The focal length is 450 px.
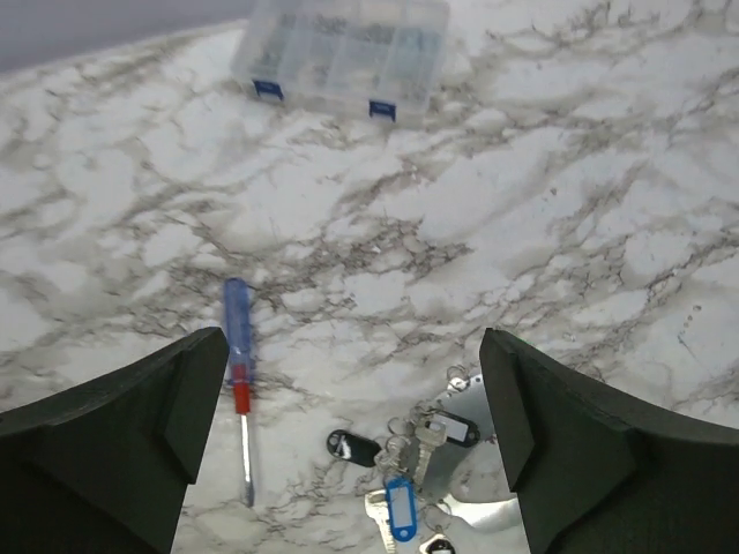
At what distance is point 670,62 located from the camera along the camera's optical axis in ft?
1.597

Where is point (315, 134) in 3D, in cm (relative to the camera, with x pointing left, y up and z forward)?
(6.0, 15.5, 47.2)

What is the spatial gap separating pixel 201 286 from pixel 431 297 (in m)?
0.216

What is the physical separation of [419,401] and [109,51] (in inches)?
20.32

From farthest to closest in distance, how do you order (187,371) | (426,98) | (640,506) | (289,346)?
(426,98) > (289,346) > (187,371) > (640,506)

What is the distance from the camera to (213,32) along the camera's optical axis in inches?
20.31

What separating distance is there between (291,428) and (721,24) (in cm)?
62.6

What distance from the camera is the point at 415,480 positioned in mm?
373

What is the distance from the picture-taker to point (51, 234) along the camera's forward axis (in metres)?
0.446

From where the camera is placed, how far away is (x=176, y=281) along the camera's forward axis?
1.409 ft

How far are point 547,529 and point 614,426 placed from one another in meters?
0.041

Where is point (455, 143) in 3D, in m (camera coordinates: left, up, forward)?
(-0.084, 0.143, 0.465)

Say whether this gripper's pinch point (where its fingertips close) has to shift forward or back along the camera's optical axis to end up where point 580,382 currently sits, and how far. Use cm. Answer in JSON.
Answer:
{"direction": "back", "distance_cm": 5.3}

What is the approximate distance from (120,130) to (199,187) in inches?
4.60

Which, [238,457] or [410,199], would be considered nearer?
[238,457]

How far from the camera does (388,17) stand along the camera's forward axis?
1.530ft

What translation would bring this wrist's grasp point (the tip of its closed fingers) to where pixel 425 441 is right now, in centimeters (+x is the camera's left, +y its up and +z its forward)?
(-5.1, -11.5, 23.1)

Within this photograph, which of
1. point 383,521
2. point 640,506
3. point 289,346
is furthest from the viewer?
point 289,346

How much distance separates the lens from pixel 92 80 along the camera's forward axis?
500 mm

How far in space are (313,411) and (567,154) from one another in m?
0.354

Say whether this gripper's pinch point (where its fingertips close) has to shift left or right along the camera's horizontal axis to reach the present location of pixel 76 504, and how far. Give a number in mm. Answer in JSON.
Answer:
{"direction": "left", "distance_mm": 44}

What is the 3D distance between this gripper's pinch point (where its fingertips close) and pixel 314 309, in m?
0.273

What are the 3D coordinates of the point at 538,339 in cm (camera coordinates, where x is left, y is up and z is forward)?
(-14.8, -5.1, 40.5)

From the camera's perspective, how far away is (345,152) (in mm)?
465

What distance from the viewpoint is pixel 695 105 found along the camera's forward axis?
0.470m

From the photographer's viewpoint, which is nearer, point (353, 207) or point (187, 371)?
point (187, 371)

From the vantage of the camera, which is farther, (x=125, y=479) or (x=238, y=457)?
(x=238, y=457)
